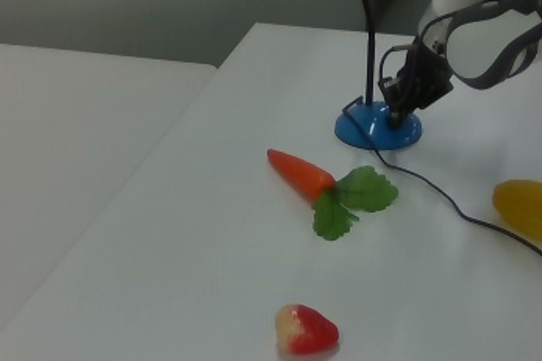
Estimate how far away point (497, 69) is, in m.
1.145
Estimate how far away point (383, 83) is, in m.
1.379
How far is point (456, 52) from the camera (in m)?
1.160
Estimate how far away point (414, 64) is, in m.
1.342
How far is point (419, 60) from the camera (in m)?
1.331
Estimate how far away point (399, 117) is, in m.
1.445
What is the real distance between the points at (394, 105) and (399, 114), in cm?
3.9
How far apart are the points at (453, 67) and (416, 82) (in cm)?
19.9
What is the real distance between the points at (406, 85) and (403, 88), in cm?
0.7
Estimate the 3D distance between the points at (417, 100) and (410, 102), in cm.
1.7
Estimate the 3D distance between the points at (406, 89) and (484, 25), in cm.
26.3
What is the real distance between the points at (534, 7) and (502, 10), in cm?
4.2
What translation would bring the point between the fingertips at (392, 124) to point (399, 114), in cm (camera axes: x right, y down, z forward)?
0.5, -0.9, -3.1
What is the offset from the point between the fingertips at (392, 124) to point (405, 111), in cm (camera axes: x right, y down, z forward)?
1.3, -1.2, -4.1
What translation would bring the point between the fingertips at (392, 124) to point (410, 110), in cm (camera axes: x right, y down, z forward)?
2.0, -1.5, -4.0
